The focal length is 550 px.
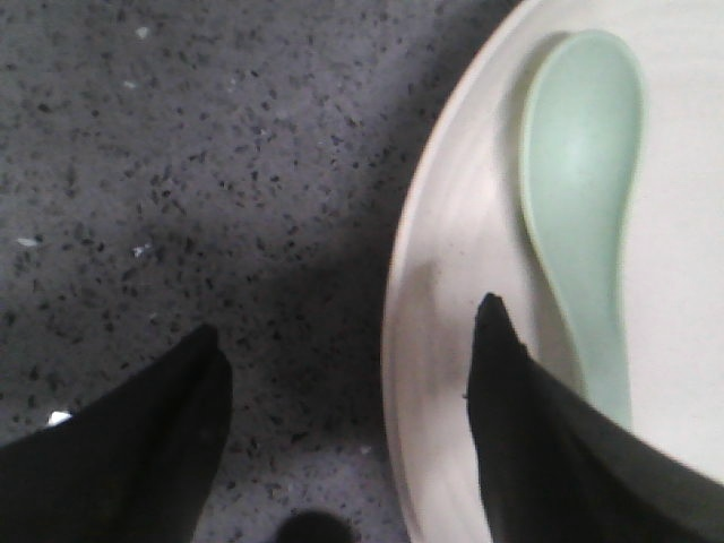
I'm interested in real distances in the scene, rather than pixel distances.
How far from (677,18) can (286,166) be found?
0.412 feet

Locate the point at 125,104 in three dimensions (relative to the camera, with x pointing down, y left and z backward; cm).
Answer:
(-3.6, 6.0, -14.0)

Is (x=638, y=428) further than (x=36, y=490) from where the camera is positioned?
Yes

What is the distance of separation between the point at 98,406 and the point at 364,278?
8.4cm

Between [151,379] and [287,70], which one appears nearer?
[151,379]

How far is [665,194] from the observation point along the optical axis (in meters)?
0.179

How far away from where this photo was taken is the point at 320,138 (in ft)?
0.499

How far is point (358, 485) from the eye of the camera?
0.155m

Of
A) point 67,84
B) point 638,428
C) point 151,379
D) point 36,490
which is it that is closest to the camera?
point 36,490

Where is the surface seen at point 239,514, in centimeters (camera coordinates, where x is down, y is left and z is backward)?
(7.0, 3.2, -14.7)

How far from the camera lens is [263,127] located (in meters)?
0.148

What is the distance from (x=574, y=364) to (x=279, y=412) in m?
0.087

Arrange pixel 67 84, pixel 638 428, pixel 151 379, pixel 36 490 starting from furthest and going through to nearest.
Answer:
pixel 638 428 > pixel 67 84 > pixel 151 379 > pixel 36 490

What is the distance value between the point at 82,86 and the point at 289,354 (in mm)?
85

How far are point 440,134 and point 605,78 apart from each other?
0.174 ft

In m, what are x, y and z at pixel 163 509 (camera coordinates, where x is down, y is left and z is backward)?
(0.040, 0.030, -0.085)

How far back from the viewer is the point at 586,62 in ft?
0.479

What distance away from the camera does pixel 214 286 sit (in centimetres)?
14.5

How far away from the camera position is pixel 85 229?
13.8 centimetres

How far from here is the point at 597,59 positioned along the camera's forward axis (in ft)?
0.483

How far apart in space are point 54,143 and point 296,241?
0.063 metres

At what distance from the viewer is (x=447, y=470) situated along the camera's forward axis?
0.477 feet
